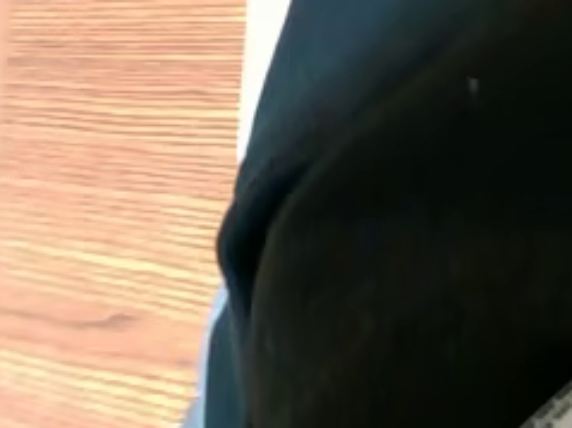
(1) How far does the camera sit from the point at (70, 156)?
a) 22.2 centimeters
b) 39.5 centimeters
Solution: b)
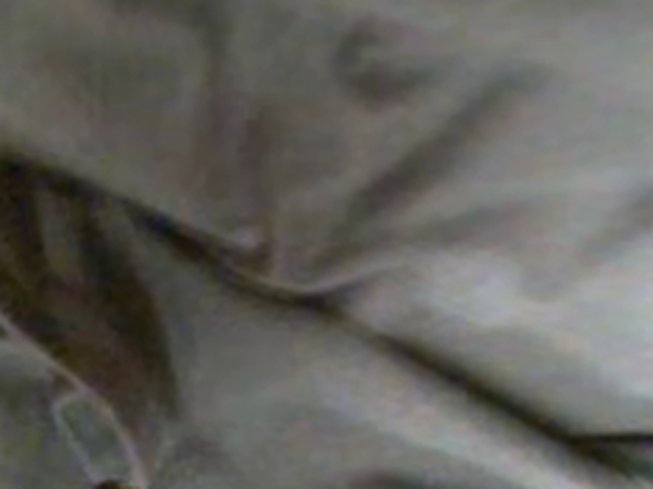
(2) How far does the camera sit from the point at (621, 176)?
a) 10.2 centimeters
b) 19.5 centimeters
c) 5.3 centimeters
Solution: b)
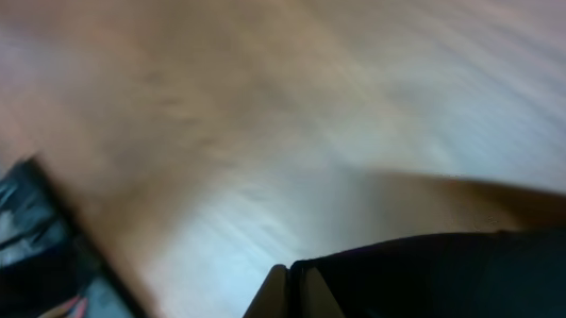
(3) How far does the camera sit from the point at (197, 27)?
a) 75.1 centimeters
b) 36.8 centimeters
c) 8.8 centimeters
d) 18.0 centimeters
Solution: b)
